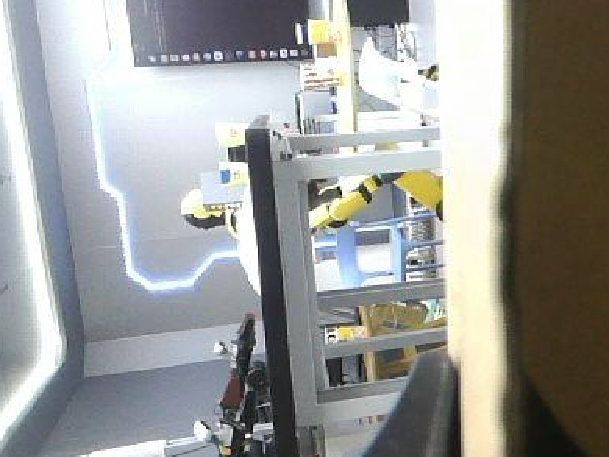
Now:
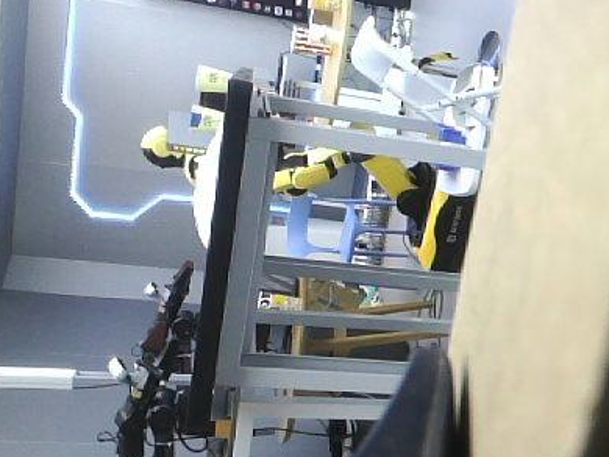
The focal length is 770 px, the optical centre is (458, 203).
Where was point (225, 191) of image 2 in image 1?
[265, 238]
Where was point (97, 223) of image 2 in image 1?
[159, 295]
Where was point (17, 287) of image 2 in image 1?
[97, 373]
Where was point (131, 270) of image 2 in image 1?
[199, 333]
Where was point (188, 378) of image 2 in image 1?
[271, 426]
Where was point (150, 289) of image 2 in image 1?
[218, 348]
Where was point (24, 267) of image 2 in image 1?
[99, 352]
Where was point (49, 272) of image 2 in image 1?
[123, 352]
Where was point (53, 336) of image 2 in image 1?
[142, 411]
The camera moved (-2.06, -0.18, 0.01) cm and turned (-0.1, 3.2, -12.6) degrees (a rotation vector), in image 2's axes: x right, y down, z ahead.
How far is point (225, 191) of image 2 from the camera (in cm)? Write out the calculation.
Same point in image 1: (265, 238)
Lens distortion: small
Corrected for the turn = (265, 238) rotated by (0.1, -3.2, 12.6) degrees = (216, 189)
Parallax in x = 216 - 225 = -9 px, too small to triangulate
Depth by eye: about 165.7 cm
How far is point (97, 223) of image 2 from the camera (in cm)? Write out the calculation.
Same point in image 1: (159, 295)
Lens distortion: small
Corrected for the turn = (159, 295) rotated by (0.1, -3.2, 12.6) degrees = (96, 222)
Parallax in x = 96 - 97 = -1 px, too small to triangulate
Depth by eye: about 599.5 cm
